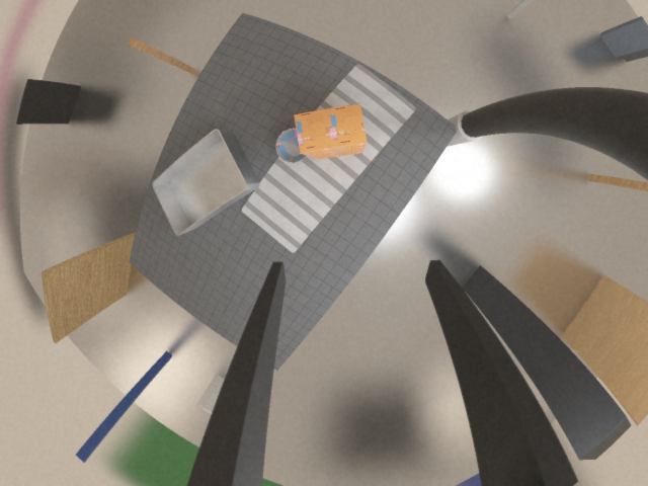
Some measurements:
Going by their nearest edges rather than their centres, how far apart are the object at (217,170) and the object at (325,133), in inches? approx. 7.2 inches
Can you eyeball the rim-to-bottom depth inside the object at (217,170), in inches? approx. 3.5 inches
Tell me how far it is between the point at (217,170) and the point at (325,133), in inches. approx. 17.3 inches
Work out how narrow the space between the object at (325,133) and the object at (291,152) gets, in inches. approx. 0.4 inches
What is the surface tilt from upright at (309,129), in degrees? approx. 90°
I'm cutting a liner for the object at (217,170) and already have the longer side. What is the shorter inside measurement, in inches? approx. 7.2 inches
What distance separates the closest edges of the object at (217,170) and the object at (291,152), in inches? approx. 3.7 inches
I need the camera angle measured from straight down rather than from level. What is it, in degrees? approx. 17°
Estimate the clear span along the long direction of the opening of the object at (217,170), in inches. approx. 11.1 inches
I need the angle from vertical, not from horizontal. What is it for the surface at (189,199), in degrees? approx. 90°
